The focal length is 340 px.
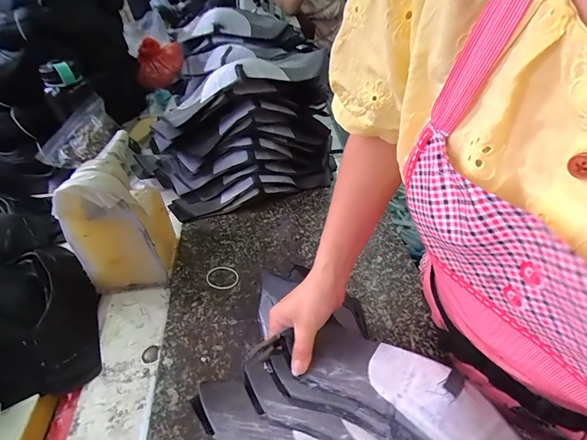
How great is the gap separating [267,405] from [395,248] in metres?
0.336

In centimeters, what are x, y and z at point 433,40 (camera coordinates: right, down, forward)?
(8.2, -10.5, 19.8)

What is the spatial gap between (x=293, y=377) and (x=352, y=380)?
2.29 inches

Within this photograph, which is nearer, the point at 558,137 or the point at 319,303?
the point at 558,137

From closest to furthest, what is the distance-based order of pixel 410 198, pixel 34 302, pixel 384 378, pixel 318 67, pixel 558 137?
pixel 558 137 < pixel 410 198 < pixel 384 378 < pixel 34 302 < pixel 318 67

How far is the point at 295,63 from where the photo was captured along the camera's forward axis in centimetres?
56.7

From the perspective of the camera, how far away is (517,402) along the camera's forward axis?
336 millimetres

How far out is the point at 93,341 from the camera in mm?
483

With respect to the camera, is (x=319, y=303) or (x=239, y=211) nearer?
(x=319, y=303)

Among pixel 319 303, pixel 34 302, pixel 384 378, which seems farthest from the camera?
pixel 34 302

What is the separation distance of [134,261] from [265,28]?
0.558m

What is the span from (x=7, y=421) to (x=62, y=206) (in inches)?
10.11

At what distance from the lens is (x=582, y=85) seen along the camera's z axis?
5.92 inches

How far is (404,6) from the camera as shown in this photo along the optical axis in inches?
9.07

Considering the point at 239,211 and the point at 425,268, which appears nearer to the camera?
the point at 425,268

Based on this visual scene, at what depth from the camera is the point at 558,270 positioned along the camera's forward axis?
0.170 m

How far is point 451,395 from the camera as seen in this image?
272 mm

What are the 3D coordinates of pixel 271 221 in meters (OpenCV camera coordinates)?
(-0.040, 0.003, 0.616)

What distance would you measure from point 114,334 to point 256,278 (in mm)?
218

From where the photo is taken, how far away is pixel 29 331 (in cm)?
43.5

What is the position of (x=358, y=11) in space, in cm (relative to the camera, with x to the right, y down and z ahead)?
(5.1, -16.3, 26.4)

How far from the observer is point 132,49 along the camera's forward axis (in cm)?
106.0

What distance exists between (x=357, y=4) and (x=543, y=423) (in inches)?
16.27
